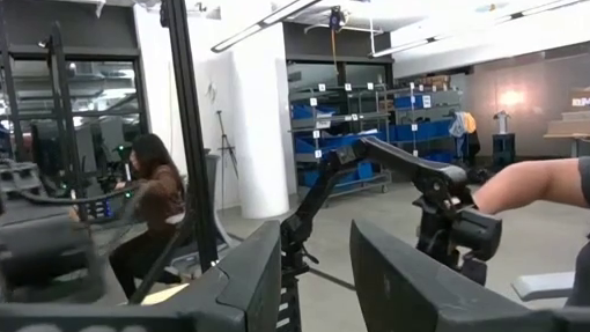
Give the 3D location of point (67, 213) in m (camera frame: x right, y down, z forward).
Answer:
(-0.222, 0.046, 0.356)

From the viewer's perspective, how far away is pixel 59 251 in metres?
0.331

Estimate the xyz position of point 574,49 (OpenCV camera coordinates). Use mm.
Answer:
(3690, -1543, 5023)

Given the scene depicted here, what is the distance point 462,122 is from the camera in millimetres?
5716

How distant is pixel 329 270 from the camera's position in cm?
333.1

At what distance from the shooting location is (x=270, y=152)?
16.541 ft

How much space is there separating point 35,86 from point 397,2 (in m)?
4.605

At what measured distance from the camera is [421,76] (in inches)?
241.58

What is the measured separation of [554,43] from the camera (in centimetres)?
511.8

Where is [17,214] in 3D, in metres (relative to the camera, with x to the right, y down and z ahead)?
(-0.263, 0.046, 0.343)

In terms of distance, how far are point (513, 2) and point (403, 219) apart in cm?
343.0

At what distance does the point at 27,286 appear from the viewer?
0.318 m

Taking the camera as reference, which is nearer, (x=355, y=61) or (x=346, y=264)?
(x=346, y=264)

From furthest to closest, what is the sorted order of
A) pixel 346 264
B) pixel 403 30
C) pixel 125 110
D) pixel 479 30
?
1. pixel 403 30
2. pixel 479 30
3. pixel 125 110
4. pixel 346 264

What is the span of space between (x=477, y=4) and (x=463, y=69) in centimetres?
93.5

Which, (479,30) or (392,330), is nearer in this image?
(392,330)

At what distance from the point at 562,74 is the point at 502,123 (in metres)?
0.936

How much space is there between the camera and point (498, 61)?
553.8cm

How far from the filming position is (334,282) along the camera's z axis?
3.053m

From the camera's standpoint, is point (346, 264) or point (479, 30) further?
point (479, 30)

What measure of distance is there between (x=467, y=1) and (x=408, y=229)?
11.173ft

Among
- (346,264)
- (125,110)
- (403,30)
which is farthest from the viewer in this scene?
(403,30)

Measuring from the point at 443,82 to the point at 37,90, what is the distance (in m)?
5.425
